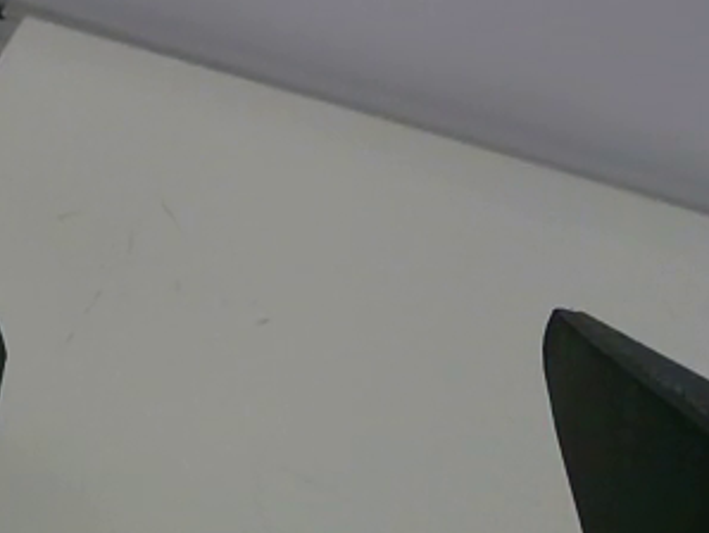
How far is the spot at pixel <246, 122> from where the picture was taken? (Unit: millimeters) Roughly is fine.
776
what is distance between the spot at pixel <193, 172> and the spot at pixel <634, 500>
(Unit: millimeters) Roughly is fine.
632
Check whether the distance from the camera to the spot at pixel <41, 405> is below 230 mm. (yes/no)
No.
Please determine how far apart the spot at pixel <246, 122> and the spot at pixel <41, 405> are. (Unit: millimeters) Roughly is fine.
315
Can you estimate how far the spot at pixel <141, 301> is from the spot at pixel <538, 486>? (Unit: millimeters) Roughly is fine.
291
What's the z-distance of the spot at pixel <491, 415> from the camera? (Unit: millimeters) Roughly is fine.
655
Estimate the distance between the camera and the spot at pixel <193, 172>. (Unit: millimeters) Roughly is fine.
720
